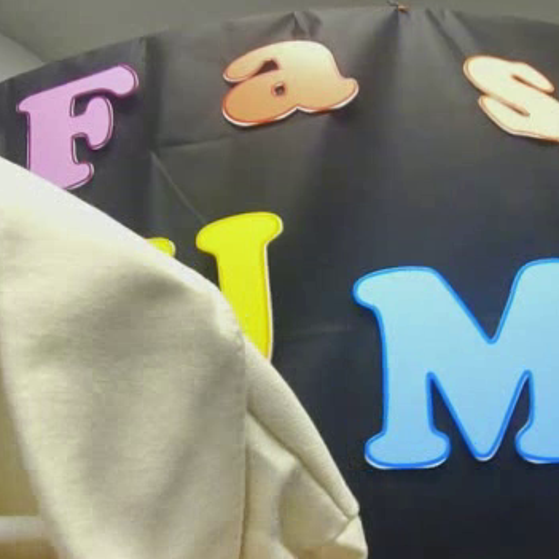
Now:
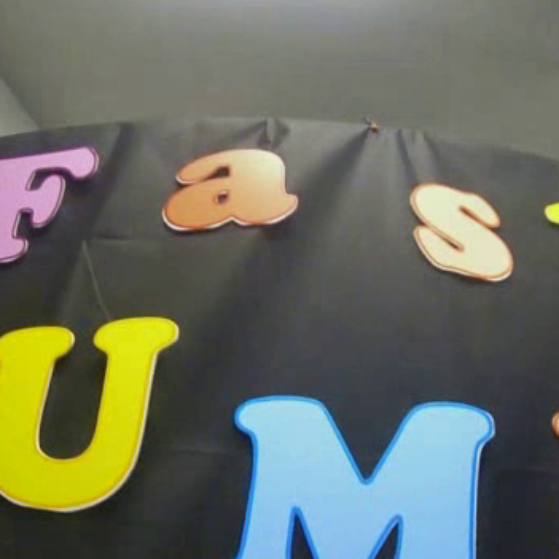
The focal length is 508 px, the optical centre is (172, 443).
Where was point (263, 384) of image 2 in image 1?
[373, 260]
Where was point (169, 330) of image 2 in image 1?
[271, 222]
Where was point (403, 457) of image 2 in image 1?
[522, 314]
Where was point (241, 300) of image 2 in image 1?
[329, 184]
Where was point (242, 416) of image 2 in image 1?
[361, 292]
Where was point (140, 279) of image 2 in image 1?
[222, 179]
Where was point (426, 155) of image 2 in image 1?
[461, 29]
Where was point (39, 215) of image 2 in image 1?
[94, 137]
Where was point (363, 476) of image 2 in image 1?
[488, 336]
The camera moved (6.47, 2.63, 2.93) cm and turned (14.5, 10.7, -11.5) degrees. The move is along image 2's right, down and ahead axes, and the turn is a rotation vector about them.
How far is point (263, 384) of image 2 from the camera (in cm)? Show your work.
Same point in image 1: (373, 260)
Lens distortion: too large to triangulate
Depth ~ 64.3 cm
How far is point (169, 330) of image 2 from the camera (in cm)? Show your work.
Same point in image 1: (271, 222)
Lens distortion: too large to triangulate
Depth ~ 69.4 cm
